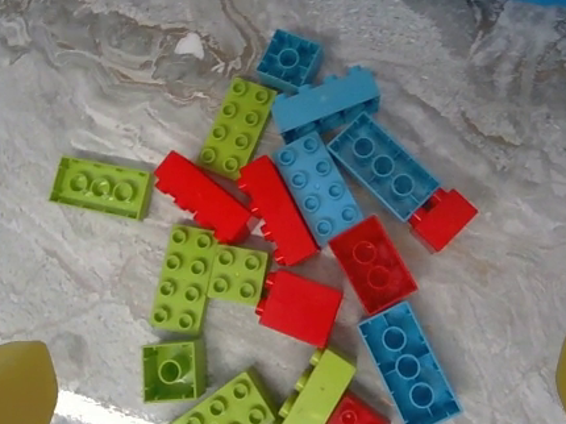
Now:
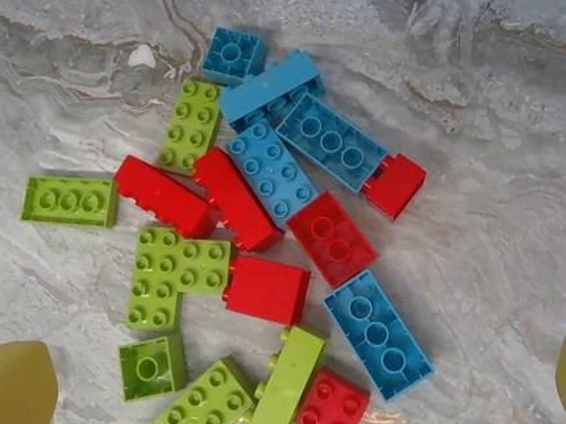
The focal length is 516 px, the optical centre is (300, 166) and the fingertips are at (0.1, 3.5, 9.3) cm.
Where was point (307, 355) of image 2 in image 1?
[337, 380]
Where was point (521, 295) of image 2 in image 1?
[552, 343]
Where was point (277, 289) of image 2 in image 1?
[313, 309]
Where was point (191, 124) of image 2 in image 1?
[237, 125]
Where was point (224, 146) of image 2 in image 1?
[271, 155]
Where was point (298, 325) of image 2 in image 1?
[330, 348]
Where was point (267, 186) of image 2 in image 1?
[313, 202]
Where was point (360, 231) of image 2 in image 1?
[402, 260]
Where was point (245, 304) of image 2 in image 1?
[279, 321]
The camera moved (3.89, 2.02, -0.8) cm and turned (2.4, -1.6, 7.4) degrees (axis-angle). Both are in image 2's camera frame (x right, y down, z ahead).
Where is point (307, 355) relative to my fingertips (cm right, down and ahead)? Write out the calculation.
Same point in image 1: (337, 380)
Lens distortion: small
Corrected for the turn = (337, 380) rotated by (-2.4, 1.6, -7.4) degrees = (382, 399)
Parallax in x = 382 - 307 = 75 px
Pixels from centre = 382 - 300 = 82 px
Depth = (focal length * move right - pixels from centre * move ahead) / parallax = (516 * 3.89 - 82 * (-0.8)) / 75 = (2007.24 - (-65.6)) / 75 = 2072.84 / 75 = 27.6 cm
Right of the camera = (x - centre x) * depth / focal length = (307 - 300) * 27.6 / 516 = 0.4 cm
Down from the camera = (y - centre y) * depth / focal length = (355 - 166) * 27.6 / 516 = 10.1 cm
Offset = (right, down, depth) - fingertips = (0.4, 10.1, 27.6) - (0.1, 3.5, 9.3) = (0.3, 6.6, 18.3) cm
Would the fingertips close on that exact spot? no
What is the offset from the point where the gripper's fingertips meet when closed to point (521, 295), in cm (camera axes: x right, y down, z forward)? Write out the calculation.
Same point in image 1: (552, 343)
Lens distortion: small
Corrected for the turn = (552, 343) rotated by (-2.4, 1.6, -7.4) degrees = (597, 334)
Parallax in x = 597 - 521 = 76 px
Pixels from centre = 597 - 300 = 297 px
Depth = (focal length * move right - pixels from centre * move ahead) / parallax = (516 * 3.89 - 297 * (-0.8)) / 76 = (2007.24 - (-237.6)) / 76 = 2244.84 / 76 = 29.5 cm
Right of the camera ≈ 12.8 cm
Down from the camera ≈ 7.5 cm
Offset = (right, down, depth) - fingertips = (12.8, 7.5, 29.5) - (0.1, 3.5, 9.3) = (12.7, 4.0, 20.2) cm
Would the fingertips close on that exact spot? no
